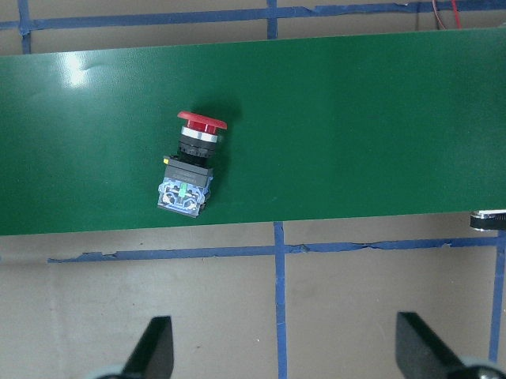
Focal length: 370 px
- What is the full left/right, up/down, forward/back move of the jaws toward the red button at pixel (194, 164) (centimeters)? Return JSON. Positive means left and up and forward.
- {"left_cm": 6.0, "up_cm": 6.2, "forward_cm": 14.0}
